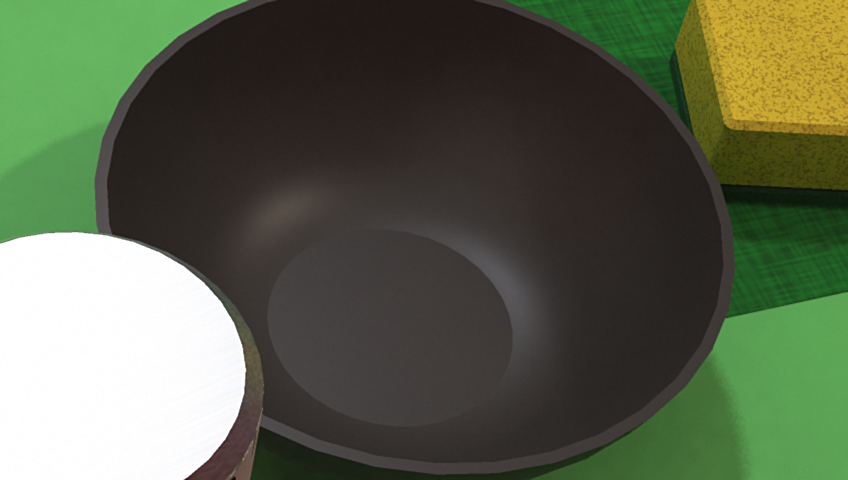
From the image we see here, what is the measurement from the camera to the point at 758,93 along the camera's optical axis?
601 mm

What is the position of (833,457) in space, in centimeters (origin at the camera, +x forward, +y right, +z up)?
(56.4, 10.9, -5.8)

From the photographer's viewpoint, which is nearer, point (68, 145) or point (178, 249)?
point (178, 249)

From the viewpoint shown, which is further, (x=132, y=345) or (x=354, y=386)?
(x=354, y=386)

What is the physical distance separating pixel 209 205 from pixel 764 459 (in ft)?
0.528

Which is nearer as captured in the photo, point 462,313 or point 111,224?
point 111,224

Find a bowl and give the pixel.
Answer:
(428, 228)

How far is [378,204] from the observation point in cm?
58.8

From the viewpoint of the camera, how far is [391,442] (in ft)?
1.764

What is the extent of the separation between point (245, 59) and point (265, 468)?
0.364 ft

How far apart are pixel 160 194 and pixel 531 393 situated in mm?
109

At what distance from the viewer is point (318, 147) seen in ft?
1.917

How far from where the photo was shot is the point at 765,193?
0.615 m

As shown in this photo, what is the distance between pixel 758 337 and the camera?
0.586m

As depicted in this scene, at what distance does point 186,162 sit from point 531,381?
0.107m

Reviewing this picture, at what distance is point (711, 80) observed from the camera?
607 mm

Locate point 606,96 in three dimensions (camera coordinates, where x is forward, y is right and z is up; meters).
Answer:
(0.573, 0.049, 0.039)

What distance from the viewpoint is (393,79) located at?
1.925ft
